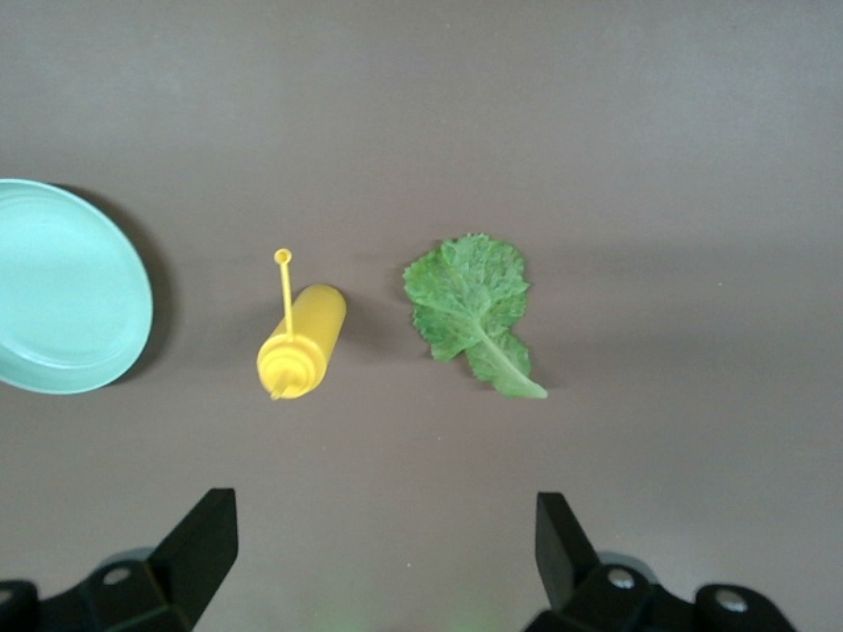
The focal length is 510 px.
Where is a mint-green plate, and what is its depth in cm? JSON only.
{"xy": [74, 283], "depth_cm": 46.9}
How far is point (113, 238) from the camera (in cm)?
45.1
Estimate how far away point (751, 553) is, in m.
0.58
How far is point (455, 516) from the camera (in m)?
0.56
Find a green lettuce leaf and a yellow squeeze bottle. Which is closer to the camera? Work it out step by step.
Green lettuce leaf: pixel (466, 286), depth ~ 46.5 cm
Yellow squeeze bottle: pixel (294, 356), depth ~ 34.0 cm
Depths: 34.0 < 46.5
Closer: yellow squeeze bottle
